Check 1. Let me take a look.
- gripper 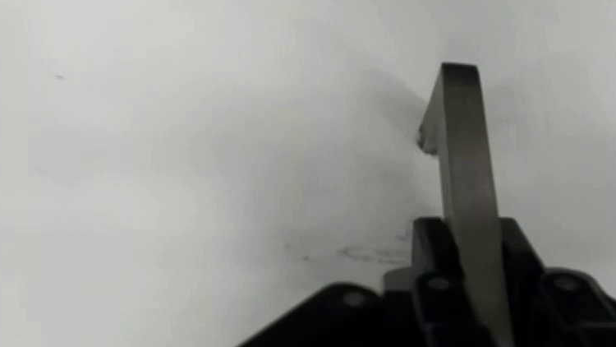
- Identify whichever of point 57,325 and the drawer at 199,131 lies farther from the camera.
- The drawer at 199,131
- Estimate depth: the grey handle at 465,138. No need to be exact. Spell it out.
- Seven inches
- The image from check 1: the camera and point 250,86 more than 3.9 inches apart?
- Yes
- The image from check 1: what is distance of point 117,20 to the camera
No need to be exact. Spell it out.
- Nine inches
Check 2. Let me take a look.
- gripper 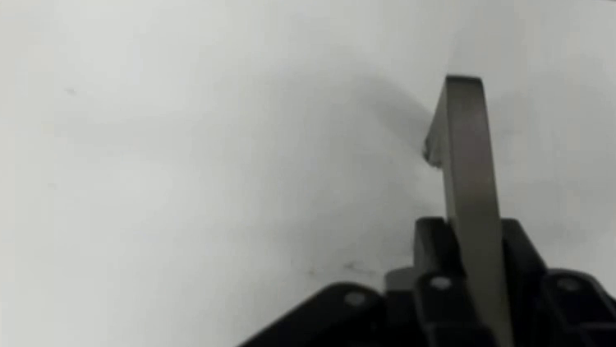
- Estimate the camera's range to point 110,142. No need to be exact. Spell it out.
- Eight inches
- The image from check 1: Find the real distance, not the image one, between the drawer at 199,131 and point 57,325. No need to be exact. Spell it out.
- Three inches
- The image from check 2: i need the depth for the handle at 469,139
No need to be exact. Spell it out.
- Seven inches
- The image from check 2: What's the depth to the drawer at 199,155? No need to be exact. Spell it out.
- Eight inches
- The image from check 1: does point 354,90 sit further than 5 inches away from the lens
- Yes
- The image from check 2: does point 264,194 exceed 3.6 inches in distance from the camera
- Yes
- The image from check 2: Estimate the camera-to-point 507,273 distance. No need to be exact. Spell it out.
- Six inches
